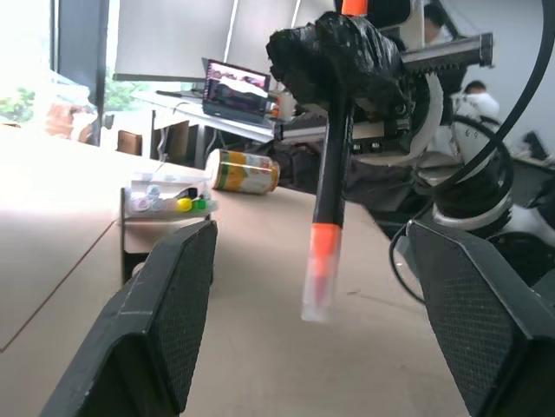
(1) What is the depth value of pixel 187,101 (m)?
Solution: Roughly 1.344 metres from the viewpoint.
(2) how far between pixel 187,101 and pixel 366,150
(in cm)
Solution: 130.1 centimetres
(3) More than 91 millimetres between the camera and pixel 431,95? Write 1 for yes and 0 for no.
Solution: 1
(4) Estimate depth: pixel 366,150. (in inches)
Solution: It's about 6.8 inches away.
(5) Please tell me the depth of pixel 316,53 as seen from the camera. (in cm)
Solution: Estimated at 12.0 centimetres.
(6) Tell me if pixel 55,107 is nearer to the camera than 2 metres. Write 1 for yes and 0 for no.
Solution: 1
